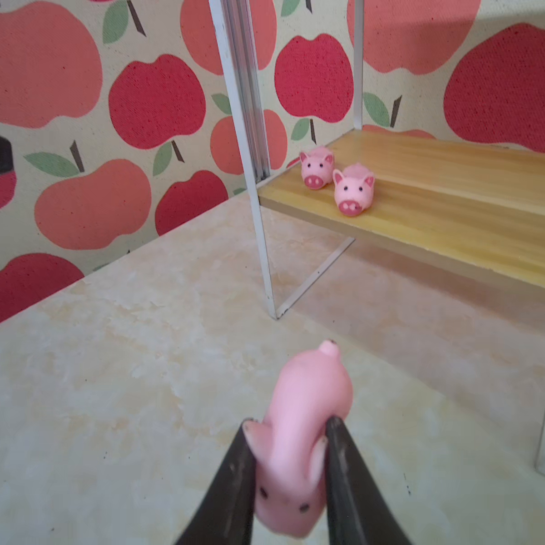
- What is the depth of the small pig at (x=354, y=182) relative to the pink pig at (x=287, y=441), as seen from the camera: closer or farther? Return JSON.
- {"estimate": "farther"}
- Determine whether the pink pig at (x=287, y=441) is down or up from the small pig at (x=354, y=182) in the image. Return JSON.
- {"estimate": "down"}
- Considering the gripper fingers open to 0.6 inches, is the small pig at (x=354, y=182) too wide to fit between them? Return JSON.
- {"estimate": true}
